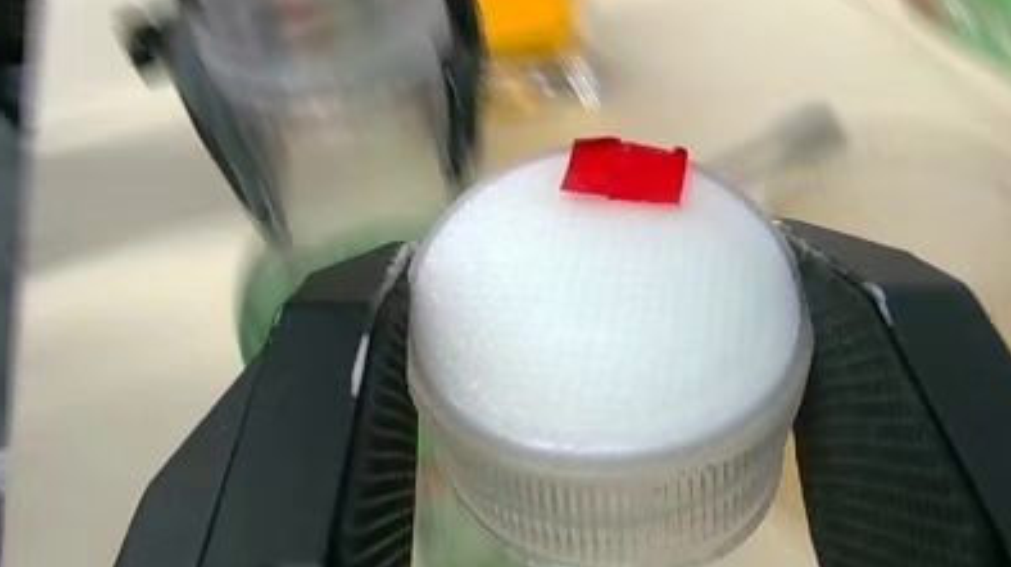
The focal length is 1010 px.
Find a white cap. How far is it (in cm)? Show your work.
Position in the image: (606, 357)
Edges: (411, 361), (809, 361)
Apparent size = 809 − 411 = 398 px
True size ≈ 3.4 cm
Distance = focal length × true size / apparent size = 1010 × 3.4 / 398 = 8.6 cm
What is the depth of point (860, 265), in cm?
8.2
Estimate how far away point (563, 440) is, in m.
0.080
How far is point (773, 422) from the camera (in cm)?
8.2
